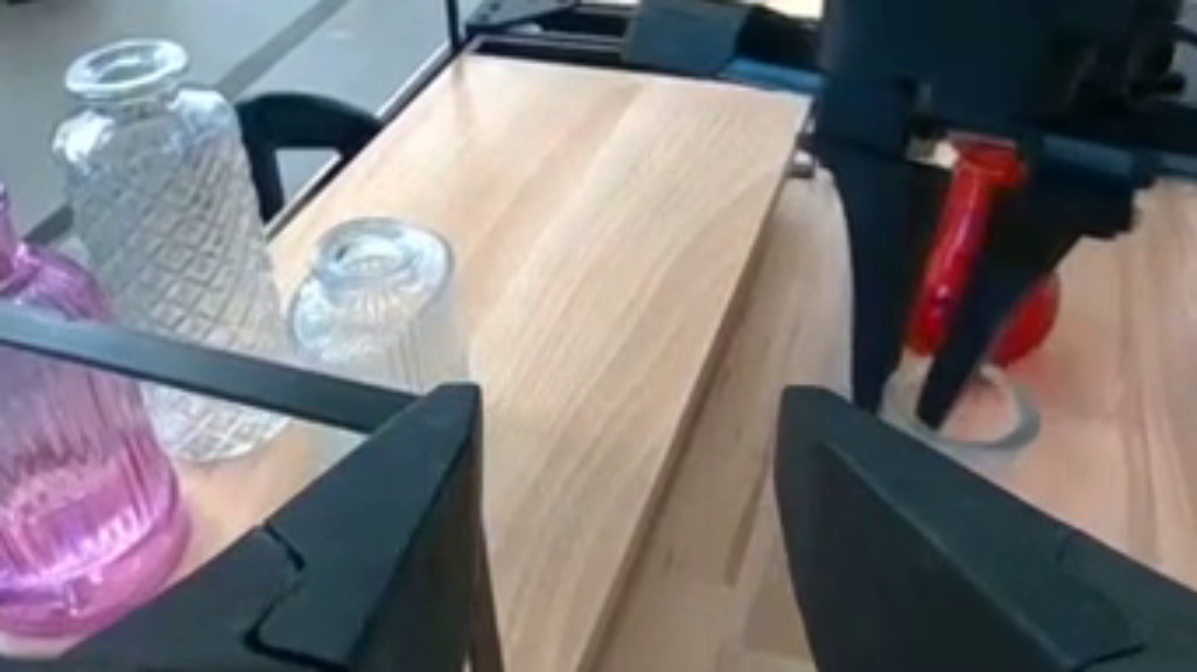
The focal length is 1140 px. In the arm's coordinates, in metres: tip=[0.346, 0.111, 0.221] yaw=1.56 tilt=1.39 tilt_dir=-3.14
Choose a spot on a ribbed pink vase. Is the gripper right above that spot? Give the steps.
Ribbed pink vase: at (43, 414)
Where the gripper would land: below the image
Error right in the image ≈ -0.150 m
Error up in the image ≈ 0.146 m
Image right, in the arm's axes = (cos(yaw), sin(yaw)) = (cos(1.56), sin(1.56)) = (0.011, 1.000)
Image up, in the arm's axes = (-sin(yaw), cos(yaw)) = (-1.000, 0.011)
Move = error right · image right + error up · image up = -0.150 · (0.011, 1.000) + 0.146 · (-1.000, 0.011) = (-0.148, -0.148) m
Goal = tip + move = (0.346, 0.111) + (-0.148, -0.148) = (0.198, -0.037) m
Distance to move = √((-0.148)² + (-0.148)²) = 0.209 m
Lined up (within 0.02 m)? 0.209 ≥ 0.02, so no
